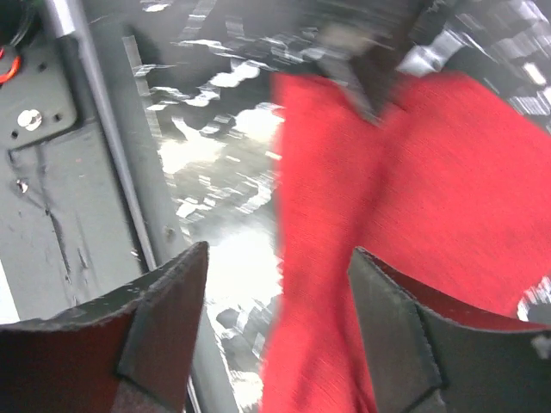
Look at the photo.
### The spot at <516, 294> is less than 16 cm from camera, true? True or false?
False

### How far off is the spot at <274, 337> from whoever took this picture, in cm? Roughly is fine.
24 cm

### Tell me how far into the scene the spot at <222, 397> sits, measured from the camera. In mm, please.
257 mm

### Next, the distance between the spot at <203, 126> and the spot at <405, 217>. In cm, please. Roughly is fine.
16 cm

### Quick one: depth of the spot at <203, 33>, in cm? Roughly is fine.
24 cm

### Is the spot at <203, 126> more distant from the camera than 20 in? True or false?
False

